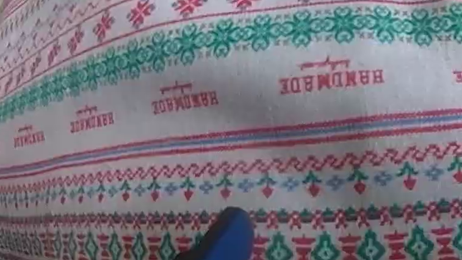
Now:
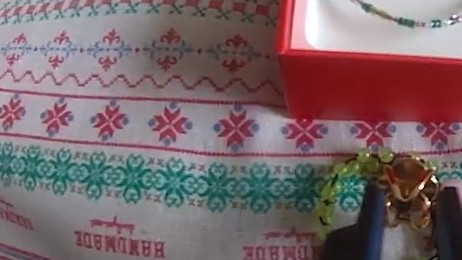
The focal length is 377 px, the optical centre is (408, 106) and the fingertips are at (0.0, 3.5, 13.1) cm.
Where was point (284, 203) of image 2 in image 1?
out of view
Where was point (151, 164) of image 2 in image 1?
[359, 11]
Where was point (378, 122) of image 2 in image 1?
out of view
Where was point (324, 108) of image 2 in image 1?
out of view
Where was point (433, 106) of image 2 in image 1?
out of view
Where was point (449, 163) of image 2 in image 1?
out of view
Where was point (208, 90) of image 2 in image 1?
out of view
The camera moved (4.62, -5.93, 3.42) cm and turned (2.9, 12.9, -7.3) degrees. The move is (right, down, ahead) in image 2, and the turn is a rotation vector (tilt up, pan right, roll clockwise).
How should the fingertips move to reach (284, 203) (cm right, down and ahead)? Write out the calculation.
In image 1: out of view, so can't triangulate
Depth ≈ 13.5 cm
Right of the camera ≈ -4.7 cm
Down from the camera ≈ 3.7 cm
From the fingertips = (right, down, depth) − fingertips = (-4.7, 3.7, 13.5) − (0.0, 3.5, 13.1) = (-4.7, 0.2, 0.4) cm
Is that point where the fingertips would close? maybe
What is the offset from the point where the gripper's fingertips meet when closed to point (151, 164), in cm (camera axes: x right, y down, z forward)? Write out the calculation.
In image 1: (359, 11)
Lens distortion: too large to triangulate
Depth ≈ 11.8 cm
Right of the camera ≈ -9.8 cm
Down from the camera ≈ 2.2 cm
From the fingertips = (right, down, depth) − fingertips = (-9.8, 2.2, 11.8) − (0.0, 3.5, 13.1) = (-9.8, -1.3, -1.3) cm
Is that point where the fingertips would close? no
